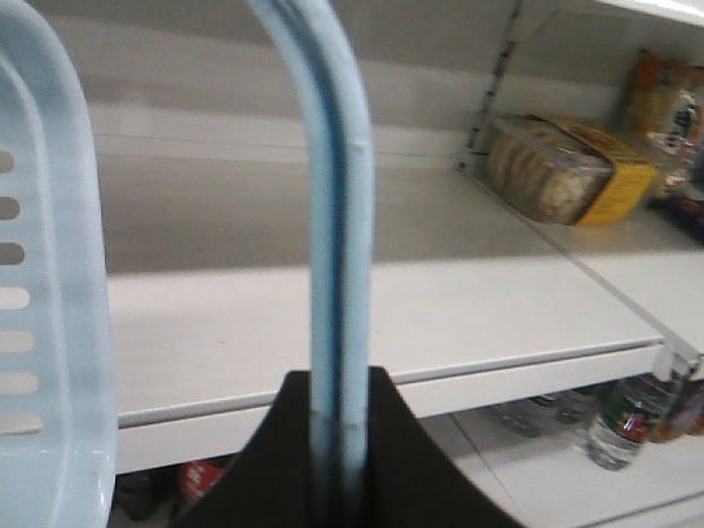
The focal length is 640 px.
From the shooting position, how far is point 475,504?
7.8cm

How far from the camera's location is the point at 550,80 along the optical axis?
0.825 m

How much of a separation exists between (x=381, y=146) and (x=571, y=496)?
519 mm

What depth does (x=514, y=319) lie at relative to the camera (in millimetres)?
571

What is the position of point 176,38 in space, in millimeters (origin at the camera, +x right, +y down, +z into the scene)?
(-168, -217, 603)

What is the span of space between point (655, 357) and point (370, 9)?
45.1cm

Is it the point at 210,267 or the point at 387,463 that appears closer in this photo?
the point at 387,463

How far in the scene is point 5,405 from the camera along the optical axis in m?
0.252

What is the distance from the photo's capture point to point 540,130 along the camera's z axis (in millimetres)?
773

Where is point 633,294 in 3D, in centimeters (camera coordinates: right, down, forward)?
(29.5, 3.2, 67.6)

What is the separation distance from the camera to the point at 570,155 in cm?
72.5

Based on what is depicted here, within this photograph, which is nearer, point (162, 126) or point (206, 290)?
point (206, 290)

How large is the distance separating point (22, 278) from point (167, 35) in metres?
0.420

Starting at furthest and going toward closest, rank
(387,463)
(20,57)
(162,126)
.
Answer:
(162,126)
(20,57)
(387,463)

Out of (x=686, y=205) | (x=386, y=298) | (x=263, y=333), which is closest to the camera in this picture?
(x=263, y=333)

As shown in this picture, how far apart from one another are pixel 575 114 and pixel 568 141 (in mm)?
142

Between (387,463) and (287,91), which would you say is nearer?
(387,463)

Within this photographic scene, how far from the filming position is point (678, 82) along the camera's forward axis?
0.865 meters

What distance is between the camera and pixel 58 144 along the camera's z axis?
0.240 metres

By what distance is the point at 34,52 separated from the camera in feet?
0.756

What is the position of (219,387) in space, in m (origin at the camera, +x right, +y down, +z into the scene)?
(-0.085, 0.080, 0.407)

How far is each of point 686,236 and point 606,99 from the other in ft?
0.704

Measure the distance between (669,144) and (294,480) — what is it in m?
0.934
